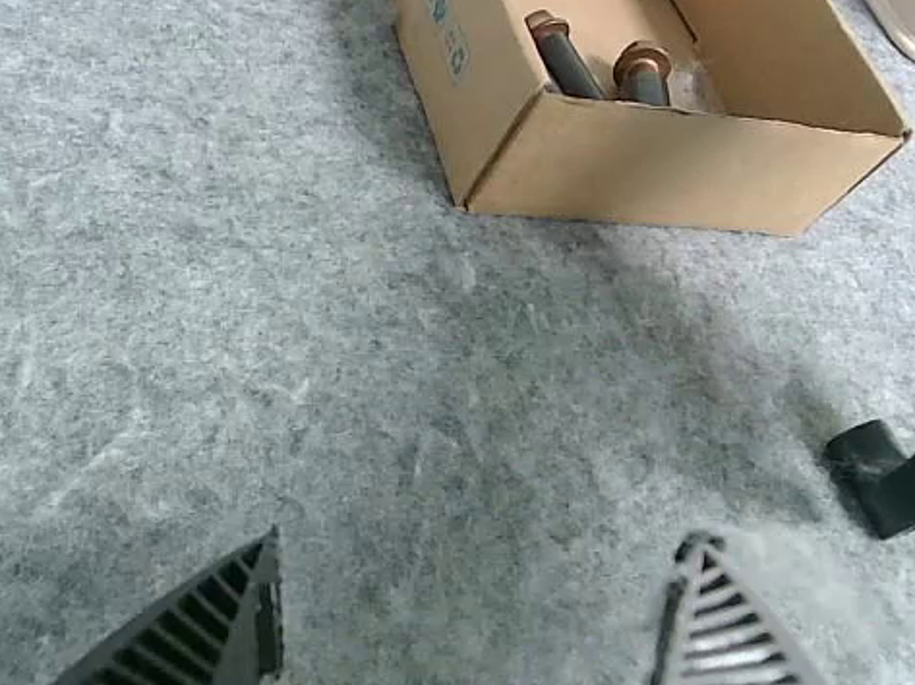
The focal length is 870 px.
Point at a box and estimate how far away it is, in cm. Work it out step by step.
Position in the image: (647, 157)
Edges: (420, 99), (892, 99)
Apparent size = 892 − 420 = 472 px
Physical size ≈ 15.9 cm
Distance from the camera = focal length × physical size / apparent size = 870 × 15.9 / 472 = 29.3 cm
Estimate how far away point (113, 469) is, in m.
0.20
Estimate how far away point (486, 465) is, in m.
0.23
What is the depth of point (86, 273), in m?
0.22
